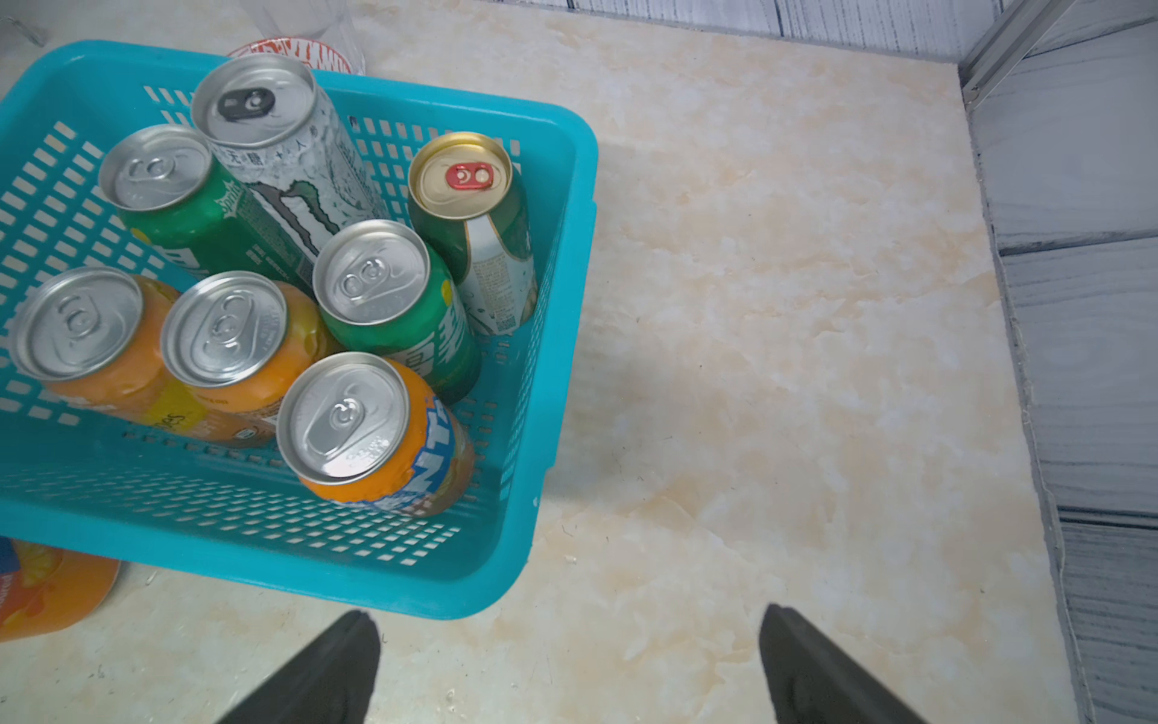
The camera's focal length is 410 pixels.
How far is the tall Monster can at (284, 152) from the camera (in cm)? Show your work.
Physical size ≈ 5.1 cm
Opposite edges: (243, 182), (338, 115)
Size in the image = √((338 − 243)² + (182 − 115)²) = 116 px
Depth = focal length × physical size / size in the image = 410 × 5.1 / 116 = 18.0 cm
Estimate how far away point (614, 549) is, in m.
0.261
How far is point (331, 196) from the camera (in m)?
0.199
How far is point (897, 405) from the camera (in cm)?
29.2
